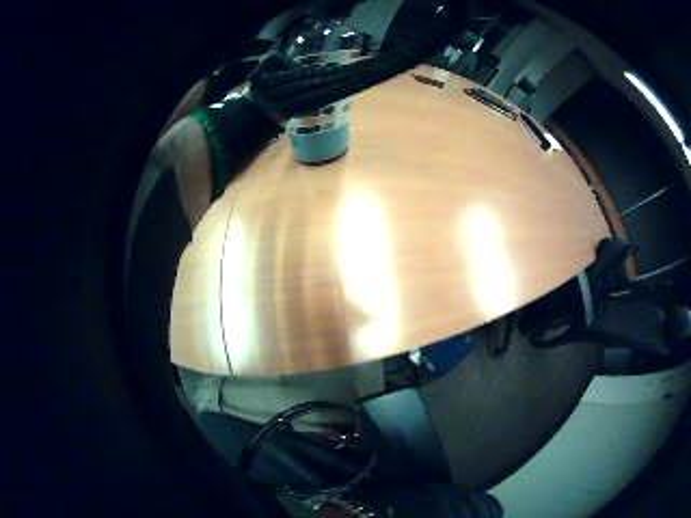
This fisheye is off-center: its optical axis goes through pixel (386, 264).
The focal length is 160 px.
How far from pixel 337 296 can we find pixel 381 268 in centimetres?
5.6

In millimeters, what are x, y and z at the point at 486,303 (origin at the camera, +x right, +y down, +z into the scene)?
(138, 53, 199)

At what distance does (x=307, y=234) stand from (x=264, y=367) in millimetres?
164

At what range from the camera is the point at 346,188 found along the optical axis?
0.199 meters

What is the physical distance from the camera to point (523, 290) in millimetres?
218

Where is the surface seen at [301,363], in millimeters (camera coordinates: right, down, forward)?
(-90, 105, 143)

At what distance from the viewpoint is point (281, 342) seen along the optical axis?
0.145 meters

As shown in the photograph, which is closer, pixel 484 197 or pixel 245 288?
pixel 245 288

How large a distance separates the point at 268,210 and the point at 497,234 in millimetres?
338

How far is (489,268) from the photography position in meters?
0.212

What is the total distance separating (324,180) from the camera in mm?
197

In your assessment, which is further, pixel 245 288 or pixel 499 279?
pixel 499 279

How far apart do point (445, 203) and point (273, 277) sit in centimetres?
24.5

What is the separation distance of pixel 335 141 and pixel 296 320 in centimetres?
22.0

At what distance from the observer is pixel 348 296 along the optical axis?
0.558 feet

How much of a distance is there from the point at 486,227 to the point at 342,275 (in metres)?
0.224

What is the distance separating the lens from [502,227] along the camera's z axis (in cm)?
23.7

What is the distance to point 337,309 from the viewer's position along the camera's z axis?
16.5cm

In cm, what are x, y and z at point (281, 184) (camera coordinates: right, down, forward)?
(-14.4, -11.1, 18.5)

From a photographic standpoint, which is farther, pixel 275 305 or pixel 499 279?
pixel 499 279

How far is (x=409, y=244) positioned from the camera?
196 mm
